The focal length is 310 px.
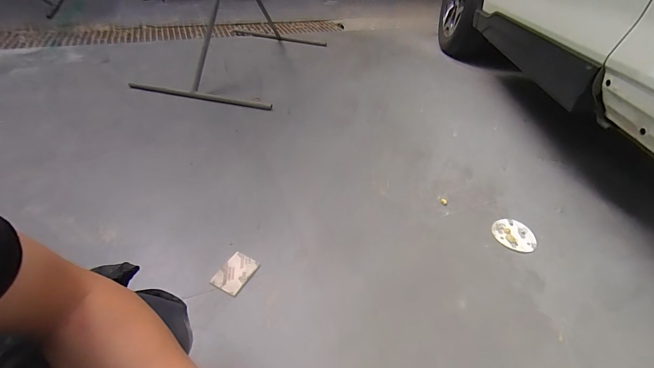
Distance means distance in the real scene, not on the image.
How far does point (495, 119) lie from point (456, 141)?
12.81 inches

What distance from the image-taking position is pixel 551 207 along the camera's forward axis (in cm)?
101.1

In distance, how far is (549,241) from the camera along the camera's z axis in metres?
0.91

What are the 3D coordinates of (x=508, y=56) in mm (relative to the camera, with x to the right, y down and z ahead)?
(987, -694, 1668)

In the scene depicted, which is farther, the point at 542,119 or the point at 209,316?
the point at 542,119

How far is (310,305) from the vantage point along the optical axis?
719 millimetres

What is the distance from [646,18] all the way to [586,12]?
675mm

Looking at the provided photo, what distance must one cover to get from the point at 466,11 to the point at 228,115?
5.064 feet

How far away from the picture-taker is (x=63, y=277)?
0.30 m

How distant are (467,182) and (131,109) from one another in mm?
1572

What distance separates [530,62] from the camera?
1600 mm

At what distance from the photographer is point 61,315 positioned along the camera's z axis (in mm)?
288

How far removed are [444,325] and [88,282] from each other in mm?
688

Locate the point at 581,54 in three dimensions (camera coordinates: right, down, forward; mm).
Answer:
(1114, -568, 1344)

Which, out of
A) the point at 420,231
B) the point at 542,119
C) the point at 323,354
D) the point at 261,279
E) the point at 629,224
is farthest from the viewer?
the point at 542,119

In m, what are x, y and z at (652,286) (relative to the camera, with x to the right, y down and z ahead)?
(0.865, 0.273, 0.817)

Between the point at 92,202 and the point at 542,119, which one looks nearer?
the point at 92,202

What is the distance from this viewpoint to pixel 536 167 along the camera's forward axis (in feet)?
3.92

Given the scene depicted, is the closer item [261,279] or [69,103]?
[261,279]

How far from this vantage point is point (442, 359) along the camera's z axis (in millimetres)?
657

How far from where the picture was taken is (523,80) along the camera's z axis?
1742 millimetres

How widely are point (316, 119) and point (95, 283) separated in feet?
3.95

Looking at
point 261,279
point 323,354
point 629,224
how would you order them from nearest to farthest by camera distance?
point 323,354 < point 261,279 < point 629,224
